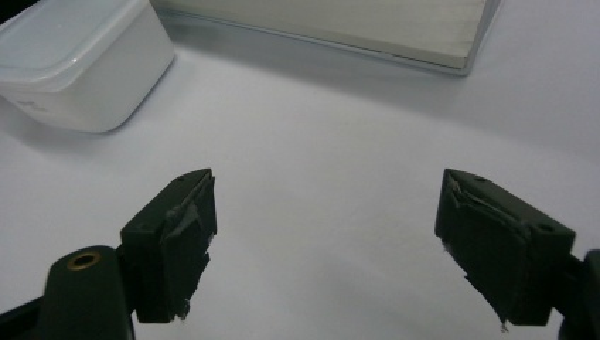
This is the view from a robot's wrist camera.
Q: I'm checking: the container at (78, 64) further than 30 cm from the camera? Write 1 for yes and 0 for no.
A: 0
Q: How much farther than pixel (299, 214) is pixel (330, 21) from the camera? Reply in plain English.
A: Close to 7.4 cm.
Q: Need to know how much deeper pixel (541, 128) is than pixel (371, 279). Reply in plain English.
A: 2.7 cm.
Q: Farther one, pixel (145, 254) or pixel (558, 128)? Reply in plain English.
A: Pixel (558, 128) is farther.
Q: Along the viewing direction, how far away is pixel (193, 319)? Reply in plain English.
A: Pixel (193, 319) sits about 16.3 cm away.
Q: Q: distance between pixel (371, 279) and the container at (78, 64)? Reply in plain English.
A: About 23.0 cm.
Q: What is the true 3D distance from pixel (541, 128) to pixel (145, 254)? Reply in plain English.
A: approx 22.0 cm
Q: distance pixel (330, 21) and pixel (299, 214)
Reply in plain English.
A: I'd say 17.0 cm.
